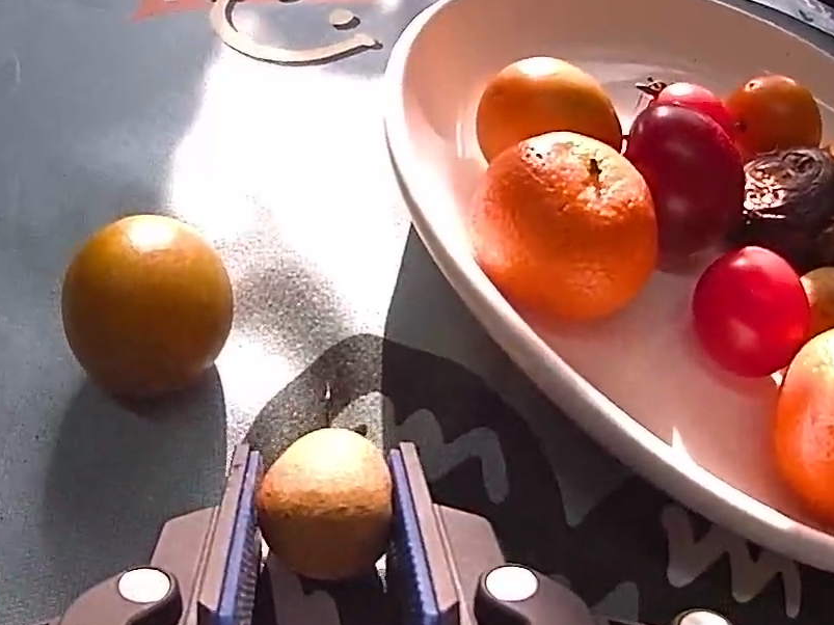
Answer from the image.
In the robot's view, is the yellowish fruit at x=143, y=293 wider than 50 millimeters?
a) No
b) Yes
a) No
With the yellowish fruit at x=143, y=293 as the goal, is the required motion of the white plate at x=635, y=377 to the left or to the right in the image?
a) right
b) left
b) left
